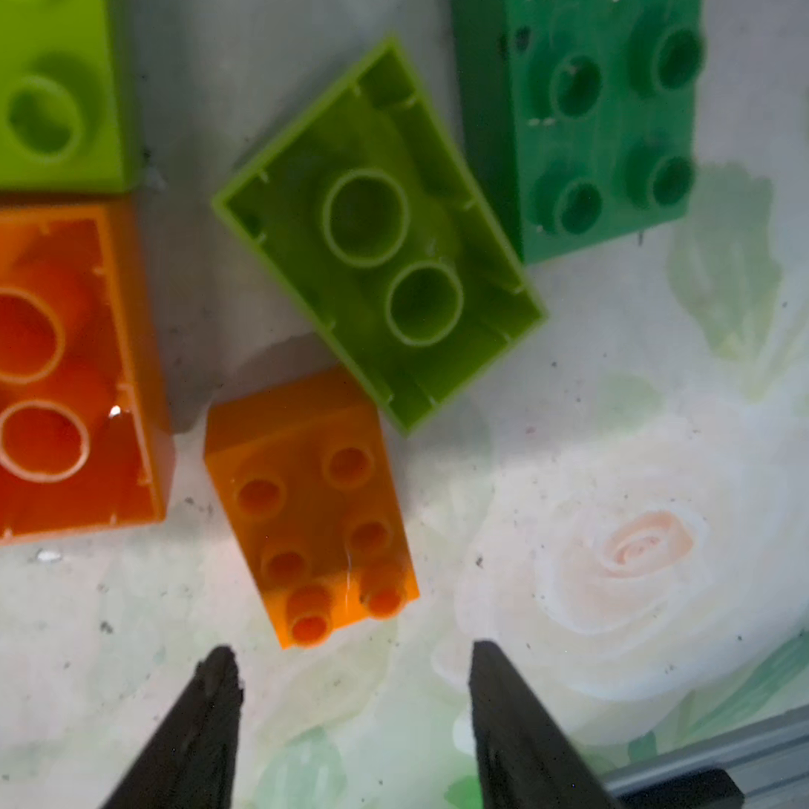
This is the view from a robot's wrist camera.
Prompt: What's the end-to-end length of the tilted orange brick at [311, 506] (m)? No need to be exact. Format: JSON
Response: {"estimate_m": 0.05}

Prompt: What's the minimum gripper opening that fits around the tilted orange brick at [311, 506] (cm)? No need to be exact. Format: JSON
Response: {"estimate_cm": 3}

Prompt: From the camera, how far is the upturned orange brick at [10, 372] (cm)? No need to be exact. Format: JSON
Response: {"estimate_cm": 7}

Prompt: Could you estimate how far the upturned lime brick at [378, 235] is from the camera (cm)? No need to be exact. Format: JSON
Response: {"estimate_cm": 8}

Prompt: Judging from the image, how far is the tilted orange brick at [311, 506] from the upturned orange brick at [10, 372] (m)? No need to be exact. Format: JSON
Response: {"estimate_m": 0.05}

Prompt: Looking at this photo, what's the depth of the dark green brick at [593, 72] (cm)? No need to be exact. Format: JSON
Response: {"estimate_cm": 7}

